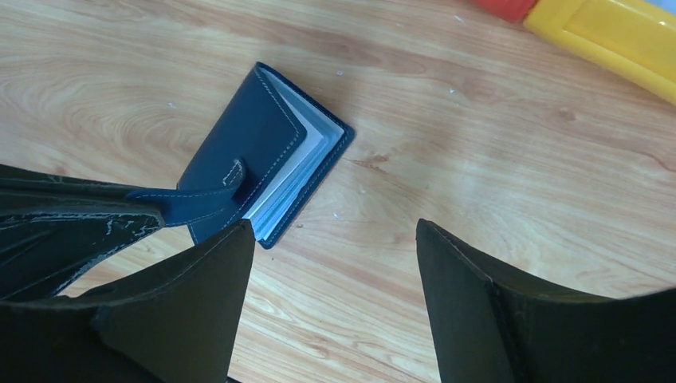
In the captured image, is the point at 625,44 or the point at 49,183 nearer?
the point at 49,183

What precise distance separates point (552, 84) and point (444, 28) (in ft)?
0.223

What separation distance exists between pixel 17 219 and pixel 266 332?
0.193 m

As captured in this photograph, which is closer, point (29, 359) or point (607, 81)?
point (29, 359)

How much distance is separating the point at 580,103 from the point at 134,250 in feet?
1.081

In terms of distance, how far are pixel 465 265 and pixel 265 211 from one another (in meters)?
0.135

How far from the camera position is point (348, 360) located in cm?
24.8

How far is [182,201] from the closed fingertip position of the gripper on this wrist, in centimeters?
6.4

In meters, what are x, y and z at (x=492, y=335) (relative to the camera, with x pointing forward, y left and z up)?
(0.076, -0.035, -0.033)

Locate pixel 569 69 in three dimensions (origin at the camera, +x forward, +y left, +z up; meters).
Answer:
(0.185, -0.129, 0.066)

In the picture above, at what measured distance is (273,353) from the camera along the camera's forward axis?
0.862ft

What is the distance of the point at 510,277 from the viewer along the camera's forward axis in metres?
0.084

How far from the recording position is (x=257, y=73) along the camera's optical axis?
0.667 feet

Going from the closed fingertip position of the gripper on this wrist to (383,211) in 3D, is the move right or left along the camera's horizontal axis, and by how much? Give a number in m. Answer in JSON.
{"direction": "right", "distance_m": 0.038}

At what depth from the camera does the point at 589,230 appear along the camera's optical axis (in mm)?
196

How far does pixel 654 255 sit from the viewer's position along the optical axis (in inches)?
7.49

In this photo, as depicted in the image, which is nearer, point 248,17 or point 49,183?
point 49,183

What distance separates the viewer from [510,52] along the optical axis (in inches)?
7.51

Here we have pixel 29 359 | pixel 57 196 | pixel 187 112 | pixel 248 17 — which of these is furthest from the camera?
pixel 187 112

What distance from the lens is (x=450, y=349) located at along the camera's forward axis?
105 millimetres

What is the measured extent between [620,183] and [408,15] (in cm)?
15.3

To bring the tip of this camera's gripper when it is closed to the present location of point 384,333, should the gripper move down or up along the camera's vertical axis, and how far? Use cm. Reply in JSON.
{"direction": "down", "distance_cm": 8.3}

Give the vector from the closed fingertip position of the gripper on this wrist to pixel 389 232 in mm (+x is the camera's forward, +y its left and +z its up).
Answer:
(76, -42, -10)

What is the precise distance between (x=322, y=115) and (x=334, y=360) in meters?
0.176

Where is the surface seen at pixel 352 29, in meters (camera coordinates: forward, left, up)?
(0.209, -0.011, 0.099)

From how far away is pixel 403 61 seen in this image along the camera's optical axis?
0.673ft

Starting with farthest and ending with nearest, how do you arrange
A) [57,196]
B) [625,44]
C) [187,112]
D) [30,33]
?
[30,33], [187,112], [625,44], [57,196]
